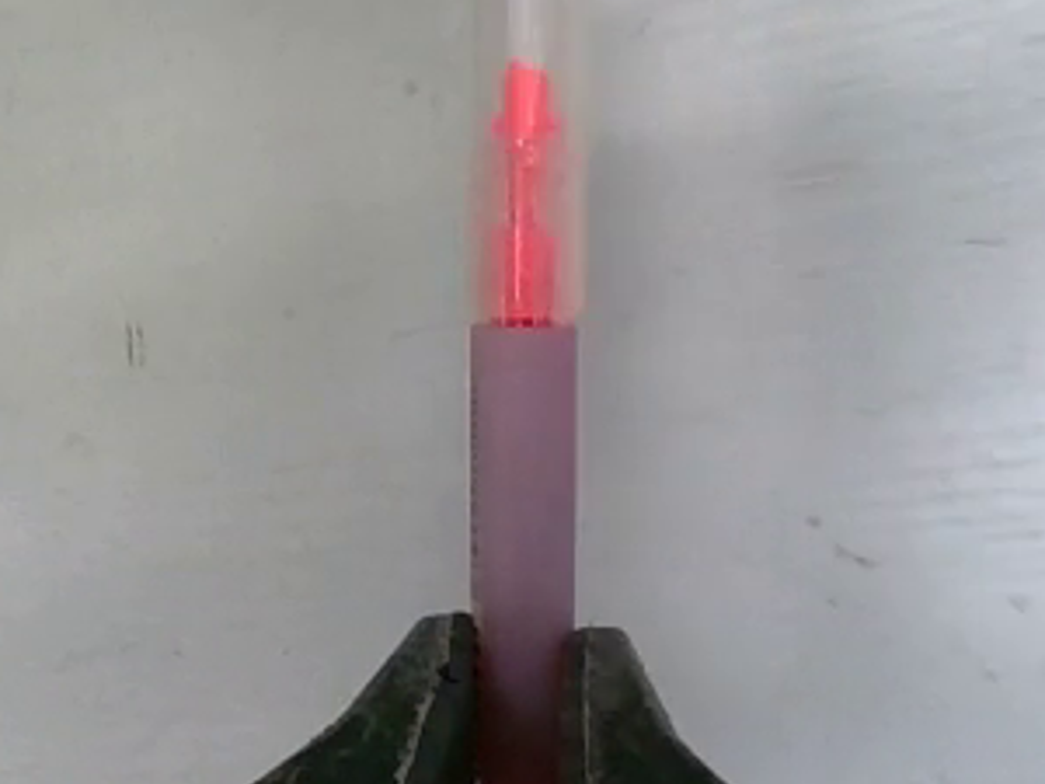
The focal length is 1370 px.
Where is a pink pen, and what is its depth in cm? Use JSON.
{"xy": [527, 172], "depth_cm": 14.1}
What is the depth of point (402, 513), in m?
0.207
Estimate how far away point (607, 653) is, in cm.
13.4
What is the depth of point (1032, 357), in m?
0.184
